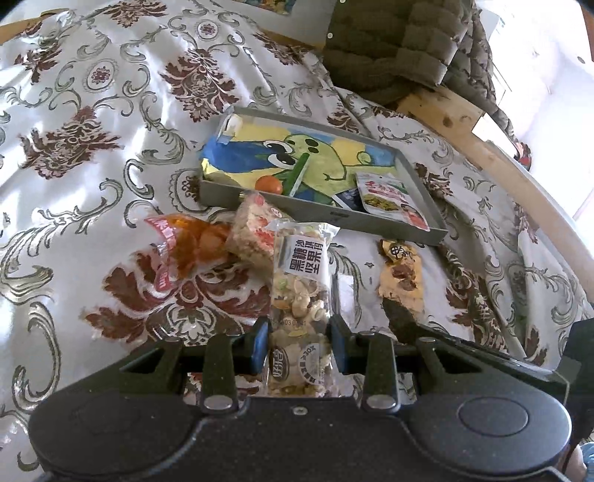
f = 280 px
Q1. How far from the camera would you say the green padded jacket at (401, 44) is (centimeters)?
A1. 58.3 centimeters.

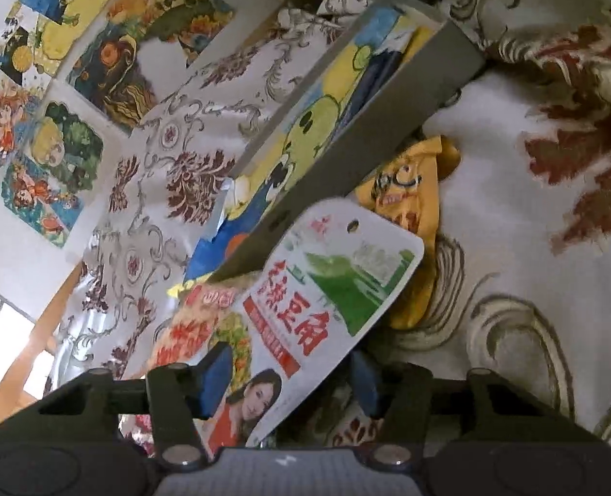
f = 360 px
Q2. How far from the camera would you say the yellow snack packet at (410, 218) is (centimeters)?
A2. 16.5 centimeters.

